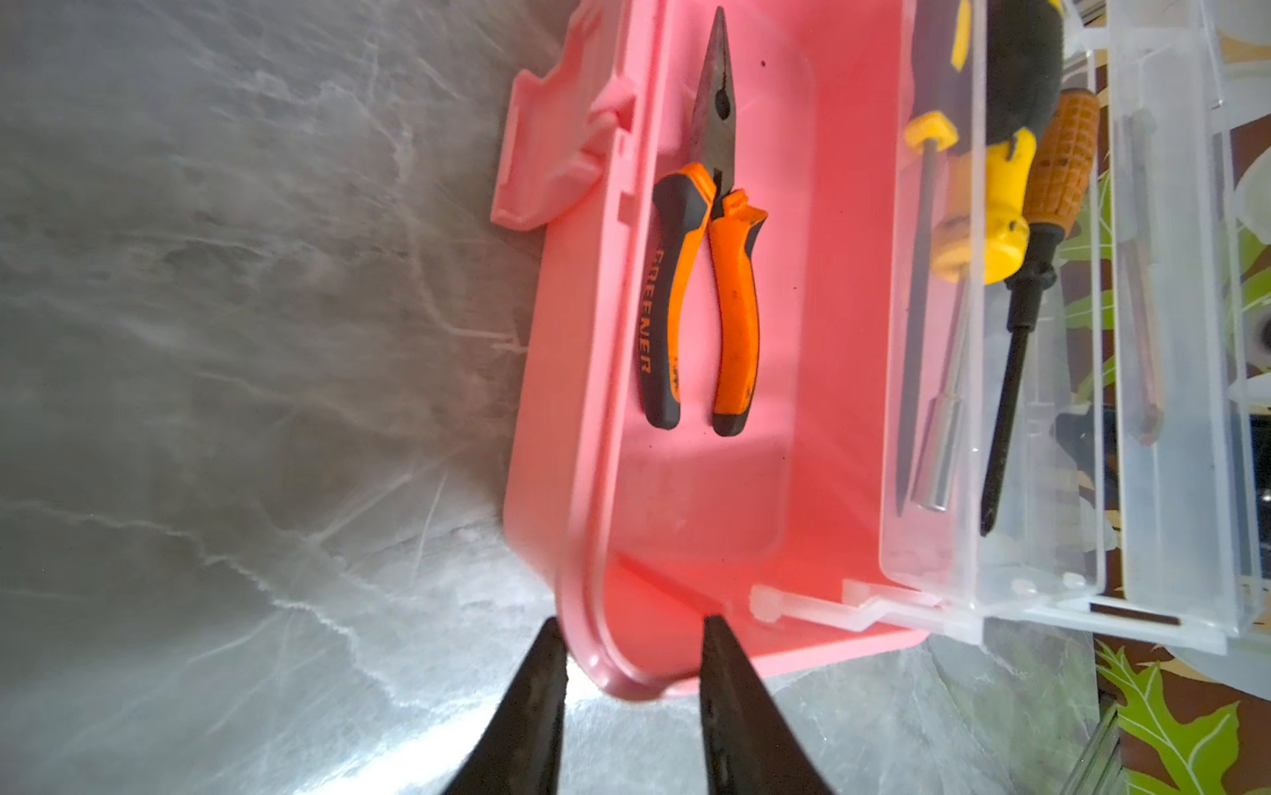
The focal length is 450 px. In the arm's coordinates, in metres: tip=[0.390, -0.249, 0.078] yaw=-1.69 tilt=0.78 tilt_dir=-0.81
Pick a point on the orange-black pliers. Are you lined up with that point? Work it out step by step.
Orange-black pliers: at (699, 205)
Spot straight below the gripper: (521, 573)
Error right in the image ≈ 0.049 m
Error up in the image ≈ 0.119 m
Image right, in the arm's axes = (cos(yaw), sin(yaw)) = (cos(-1.69), sin(-1.69)) = (-0.119, -0.993)
Image up, in the arm's axes = (-sin(yaw), cos(yaw)) = (0.993, -0.119)
Move = error right × image right + error up × image up = 0.049 × (-0.119, -0.993) + 0.119 × (0.993, -0.119) = (0.112, -0.063) m
Target = tip + move = (0.390, -0.249) + (0.112, -0.063) = (0.502, -0.312) m
Distance to move = √(0.112² + (-0.063)²) = 0.129 m
Lined up (within 0.02 m)? 0.129 ≥ 0.02, so no
